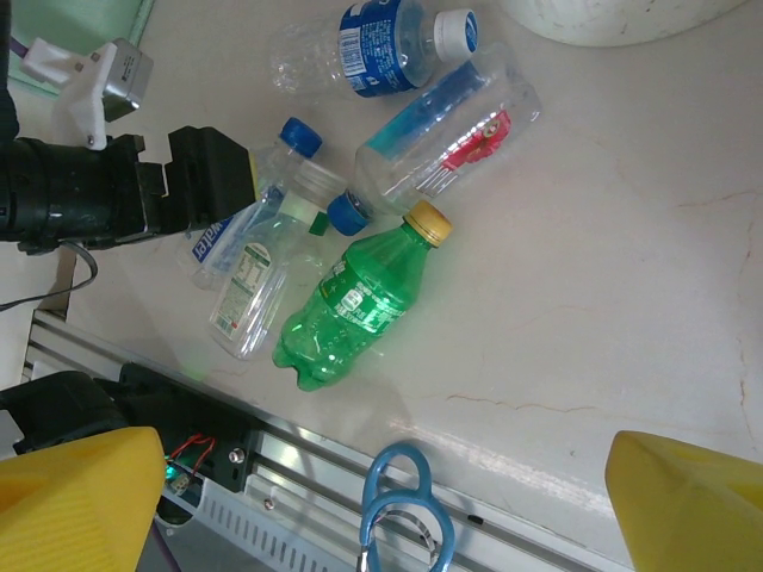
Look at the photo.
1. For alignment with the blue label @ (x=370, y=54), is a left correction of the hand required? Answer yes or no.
yes
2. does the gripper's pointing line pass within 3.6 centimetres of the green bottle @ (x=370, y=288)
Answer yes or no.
no
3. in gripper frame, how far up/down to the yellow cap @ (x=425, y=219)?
27 millimetres down
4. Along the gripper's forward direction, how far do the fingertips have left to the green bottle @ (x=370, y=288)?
about 203 millimetres
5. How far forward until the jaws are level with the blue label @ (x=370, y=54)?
about 288 millimetres
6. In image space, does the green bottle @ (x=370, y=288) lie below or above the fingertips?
above
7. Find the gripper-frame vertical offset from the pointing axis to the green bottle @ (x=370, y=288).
67 millimetres down
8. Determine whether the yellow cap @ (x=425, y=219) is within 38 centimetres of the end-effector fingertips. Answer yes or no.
yes
